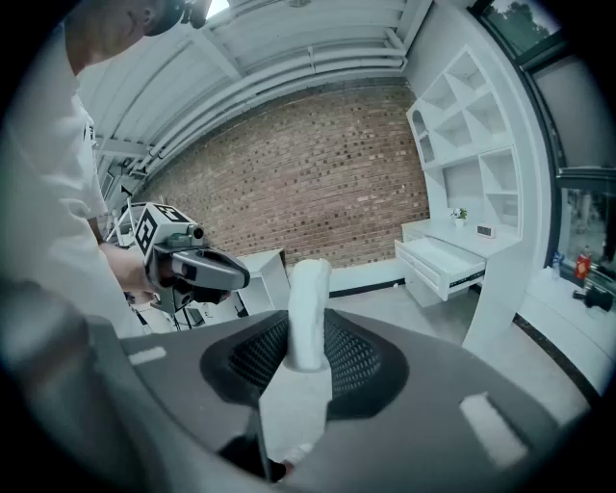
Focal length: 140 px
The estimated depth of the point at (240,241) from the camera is 71.1 inches.
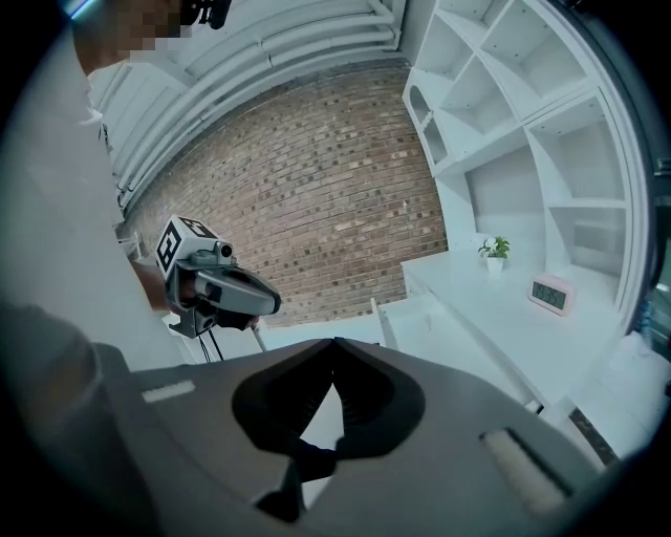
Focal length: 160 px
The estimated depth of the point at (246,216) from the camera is 47.7 inches.
